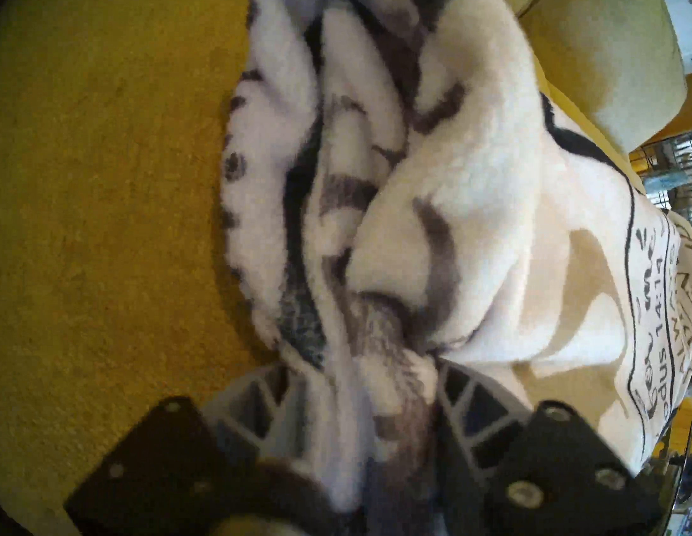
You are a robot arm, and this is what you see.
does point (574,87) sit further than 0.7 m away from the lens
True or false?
false
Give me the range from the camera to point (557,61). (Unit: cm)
~42.9 cm
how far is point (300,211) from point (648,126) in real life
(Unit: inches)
~37.0 in
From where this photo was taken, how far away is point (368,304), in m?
~0.086 m
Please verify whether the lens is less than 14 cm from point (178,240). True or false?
true
